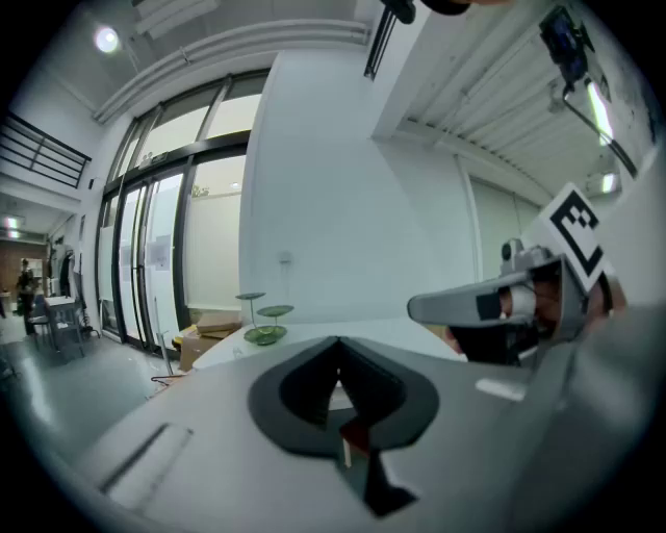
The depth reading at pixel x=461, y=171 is 4.7 ft.
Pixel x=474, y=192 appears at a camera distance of 4.9 ft.
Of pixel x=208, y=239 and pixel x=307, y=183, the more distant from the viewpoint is pixel x=208, y=239.
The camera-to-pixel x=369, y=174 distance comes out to 4.2 ft.
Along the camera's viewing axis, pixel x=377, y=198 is 4.2 ft out.
